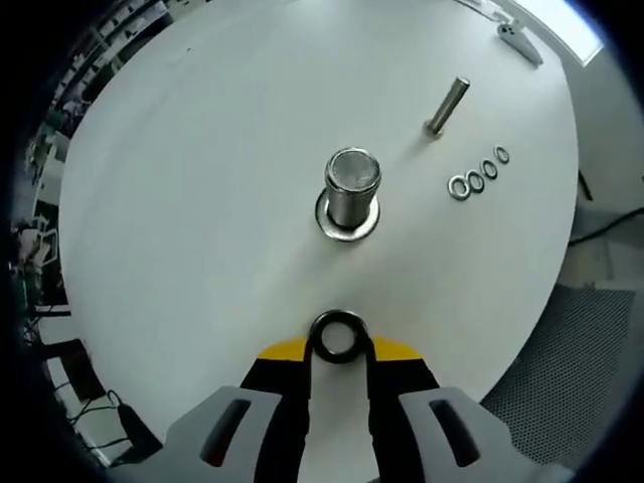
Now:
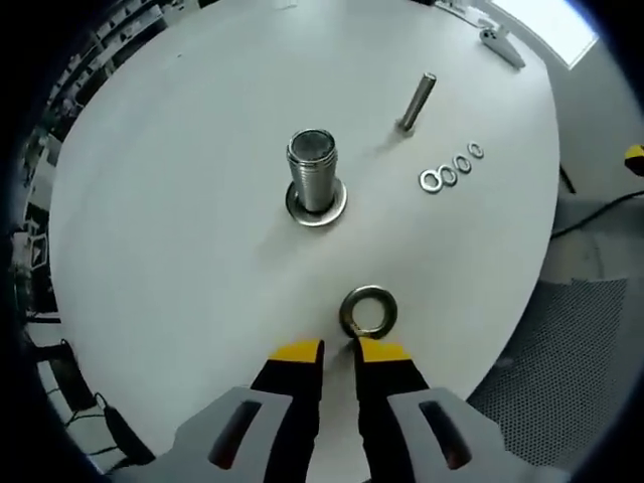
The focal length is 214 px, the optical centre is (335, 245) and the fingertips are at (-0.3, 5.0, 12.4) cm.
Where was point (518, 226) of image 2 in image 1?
[541, 234]
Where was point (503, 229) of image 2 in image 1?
[527, 237]
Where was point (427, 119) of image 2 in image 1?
[453, 120]
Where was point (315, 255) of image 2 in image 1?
[345, 268]
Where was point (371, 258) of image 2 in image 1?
[400, 269]
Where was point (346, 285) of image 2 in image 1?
[374, 298]
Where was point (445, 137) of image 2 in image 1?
[471, 140]
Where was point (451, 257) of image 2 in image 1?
[476, 266]
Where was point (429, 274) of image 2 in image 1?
[453, 283]
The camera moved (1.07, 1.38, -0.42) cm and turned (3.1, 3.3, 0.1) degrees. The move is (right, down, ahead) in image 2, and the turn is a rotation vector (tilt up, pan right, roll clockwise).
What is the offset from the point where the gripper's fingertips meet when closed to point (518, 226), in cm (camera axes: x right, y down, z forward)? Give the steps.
In image 1: (541, 234)
Lens distortion: large, but it mostly cancels out here
Without the rotation = (541, 234) rotated by (-3.1, -3.3, -0.1) degrees = (518, 246)
Parallax in y = 246 − 226 = 20 px
Pixels from centre = 246 − 245 = 1 px
Depth = (focal length × move down − pixels from centre × move ahead) / parallax = (214 × 1.38 − 1 × (-0.42)) / 20 = (295.32 − (-0.42)) / 20 = 295.74 / 20 = 14.8 cm
Right of the camera ≈ 17.5 cm
Down from the camera ≈ -1.8 cm
Offset = (right, down, depth) − fingertips = (17.5, -1.8, 14.8) − (-0.3, 5.0, 12.4) = (17.8, -6.8, 2.4) cm
If I closed now, would that point be between the fingertips? no
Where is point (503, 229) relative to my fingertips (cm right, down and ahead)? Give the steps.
In image 1: (527, 237)
Lens distortion: too large to triangulate
Depth by eye ≈ 14.2 cm
Right of the camera ≈ 14.4 cm
Down from the camera ≈ -1.4 cm
Offset = (right, down, depth) − fingertips = (14.4, -1.4, 14.2) − (-0.3, 5.0, 12.4) = (14.7, -6.4, 1.8) cm
If I closed now, would that point be between the fingertips? no
